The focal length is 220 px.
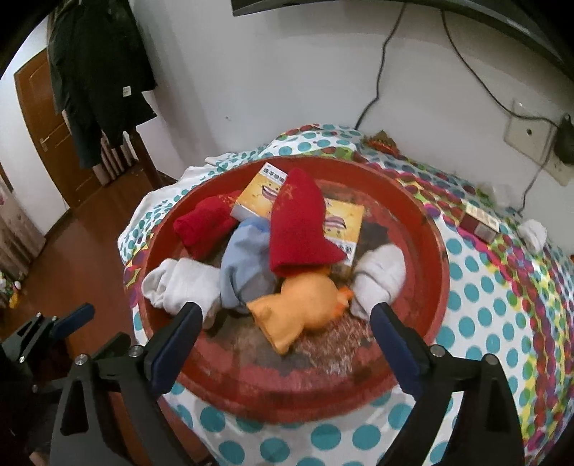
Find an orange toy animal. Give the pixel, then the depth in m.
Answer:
[304, 305], 0.159 m

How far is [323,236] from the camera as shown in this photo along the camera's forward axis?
170 millimetres

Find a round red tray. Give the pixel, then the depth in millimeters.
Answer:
[251, 380], 158 millimeters

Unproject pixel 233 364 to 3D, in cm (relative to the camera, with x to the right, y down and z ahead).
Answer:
(-4.6, 10.6, 16.8)

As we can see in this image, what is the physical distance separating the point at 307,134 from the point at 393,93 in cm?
18.4

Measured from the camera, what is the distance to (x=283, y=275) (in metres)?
0.172

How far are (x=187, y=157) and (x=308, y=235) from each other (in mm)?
1083

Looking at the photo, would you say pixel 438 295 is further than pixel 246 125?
No

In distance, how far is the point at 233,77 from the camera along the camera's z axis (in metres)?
0.483

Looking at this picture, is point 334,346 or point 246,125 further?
point 246,125

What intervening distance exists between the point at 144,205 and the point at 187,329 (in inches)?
24.13

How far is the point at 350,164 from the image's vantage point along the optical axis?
0.933 ft

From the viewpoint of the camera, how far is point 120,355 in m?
0.120

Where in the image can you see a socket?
(527, 133)

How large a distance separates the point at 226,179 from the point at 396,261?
24.7 cm

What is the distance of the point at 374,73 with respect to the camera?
0.938ft

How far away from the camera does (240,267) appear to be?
0.569 ft

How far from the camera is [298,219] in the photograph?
0.559 ft

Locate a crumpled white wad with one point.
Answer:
(534, 231)

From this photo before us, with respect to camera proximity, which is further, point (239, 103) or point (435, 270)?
point (239, 103)

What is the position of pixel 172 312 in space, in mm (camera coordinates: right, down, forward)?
(-102, 61, 172)

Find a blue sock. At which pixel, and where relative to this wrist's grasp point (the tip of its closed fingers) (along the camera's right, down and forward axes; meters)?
(244,262), offset (-0.035, -0.021, 0.047)
